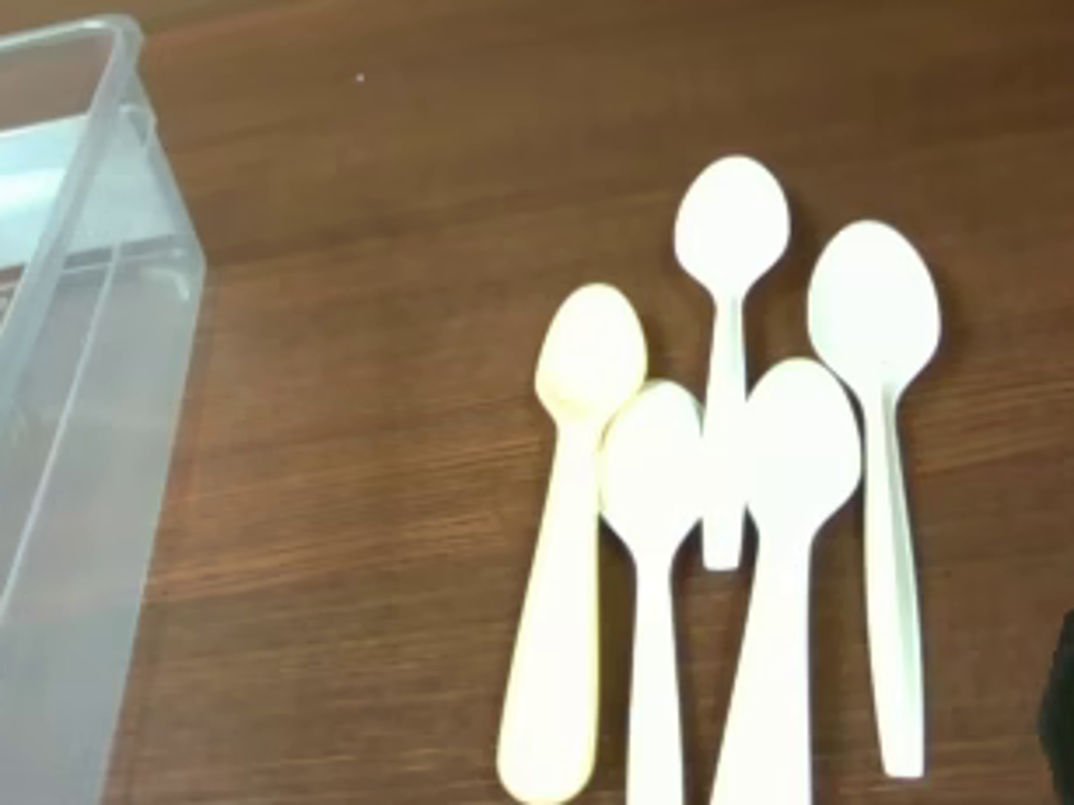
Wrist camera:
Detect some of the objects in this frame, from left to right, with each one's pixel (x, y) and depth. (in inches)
white plastic spoon: [732, 229]; 14.6 in
white plastic spoon: [872, 299]; 13.0 in

